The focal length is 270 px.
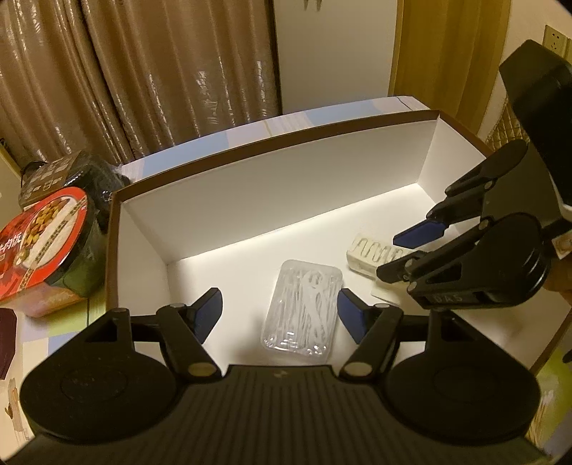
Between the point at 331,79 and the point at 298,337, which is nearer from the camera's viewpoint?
the point at 298,337

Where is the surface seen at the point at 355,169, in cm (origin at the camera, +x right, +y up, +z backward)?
(7.7, 6.2, -26.5)

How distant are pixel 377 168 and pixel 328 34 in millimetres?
638

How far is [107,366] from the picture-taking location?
52 mm

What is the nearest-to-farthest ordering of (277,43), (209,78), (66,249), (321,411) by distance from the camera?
(321,411), (66,249), (277,43), (209,78)

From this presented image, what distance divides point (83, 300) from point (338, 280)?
0.931 ft

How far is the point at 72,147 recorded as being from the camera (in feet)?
3.240

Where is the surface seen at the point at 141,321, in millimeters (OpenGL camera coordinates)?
(-52, -35, -86)

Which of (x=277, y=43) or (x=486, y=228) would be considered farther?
(x=277, y=43)

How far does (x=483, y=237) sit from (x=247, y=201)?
0.643 ft

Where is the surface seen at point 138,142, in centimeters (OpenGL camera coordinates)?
(-71.4, 43.5, -115.5)

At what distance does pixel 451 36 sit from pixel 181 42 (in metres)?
1.061

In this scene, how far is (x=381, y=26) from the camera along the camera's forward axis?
17.13 inches

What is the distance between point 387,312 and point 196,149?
0.396 meters

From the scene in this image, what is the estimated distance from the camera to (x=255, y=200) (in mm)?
249

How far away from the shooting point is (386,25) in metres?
0.421

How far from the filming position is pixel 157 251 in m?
0.252

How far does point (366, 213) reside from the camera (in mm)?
303

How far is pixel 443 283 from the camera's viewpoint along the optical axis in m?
0.121

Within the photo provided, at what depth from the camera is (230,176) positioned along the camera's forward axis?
0.218m

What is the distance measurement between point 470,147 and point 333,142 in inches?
5.95

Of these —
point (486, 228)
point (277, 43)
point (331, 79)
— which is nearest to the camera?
point (486, 228)

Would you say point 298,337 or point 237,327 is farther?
point 237,327
